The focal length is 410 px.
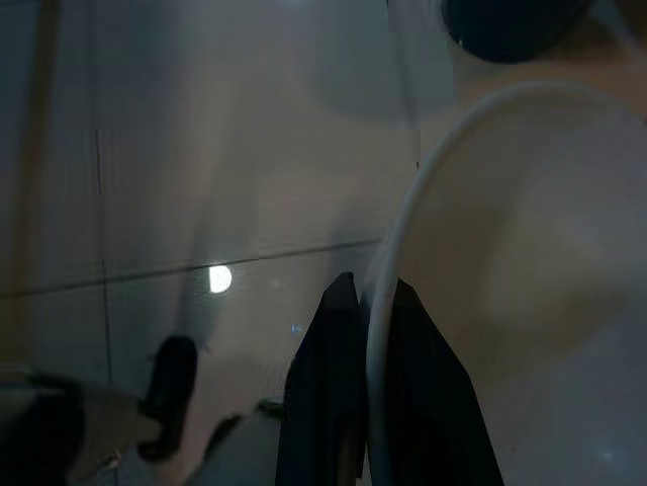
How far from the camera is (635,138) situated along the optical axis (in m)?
0.124

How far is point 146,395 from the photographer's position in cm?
64.9

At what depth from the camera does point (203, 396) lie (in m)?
0.645

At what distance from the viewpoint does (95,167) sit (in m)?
0.755

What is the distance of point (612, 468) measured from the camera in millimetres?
140

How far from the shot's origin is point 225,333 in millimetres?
660

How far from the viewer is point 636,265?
146 mm

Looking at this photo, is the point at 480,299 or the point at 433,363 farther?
the point at 480,299

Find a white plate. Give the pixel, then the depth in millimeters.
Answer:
[484, 263], 140 millimeters

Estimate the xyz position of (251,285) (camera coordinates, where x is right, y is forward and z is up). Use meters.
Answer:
(-0.117, 0.671, -0.077)

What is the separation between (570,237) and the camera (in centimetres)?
14.4

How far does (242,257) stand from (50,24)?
66.8cm

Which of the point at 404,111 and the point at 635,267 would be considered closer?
the point at 635,267

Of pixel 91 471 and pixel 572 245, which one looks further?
pixel 91 471

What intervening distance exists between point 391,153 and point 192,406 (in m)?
0.524

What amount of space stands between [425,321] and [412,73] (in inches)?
28.61

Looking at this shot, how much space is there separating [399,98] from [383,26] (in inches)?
5.93

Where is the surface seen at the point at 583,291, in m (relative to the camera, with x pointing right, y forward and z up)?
(0.095, 0.148, -0.019)
